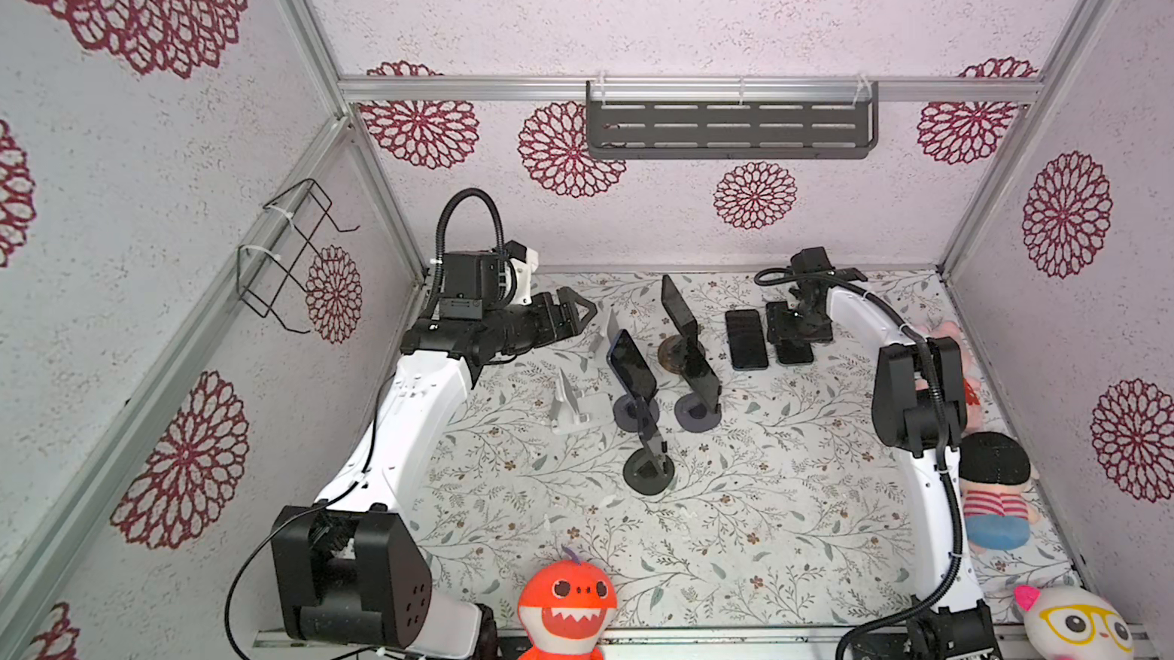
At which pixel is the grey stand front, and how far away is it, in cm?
(646, 472), 91.4 cm
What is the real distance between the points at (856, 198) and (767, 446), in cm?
54.9
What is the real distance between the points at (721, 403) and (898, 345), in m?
0.398
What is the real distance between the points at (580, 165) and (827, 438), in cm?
68.6
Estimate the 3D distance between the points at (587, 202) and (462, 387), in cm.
66.8
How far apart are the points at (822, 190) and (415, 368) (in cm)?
87.9
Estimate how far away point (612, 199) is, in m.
1.145
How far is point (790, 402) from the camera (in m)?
1.027
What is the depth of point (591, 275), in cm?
123.2
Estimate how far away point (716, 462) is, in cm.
95.1
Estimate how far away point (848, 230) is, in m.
1.225
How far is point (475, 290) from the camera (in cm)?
63.3
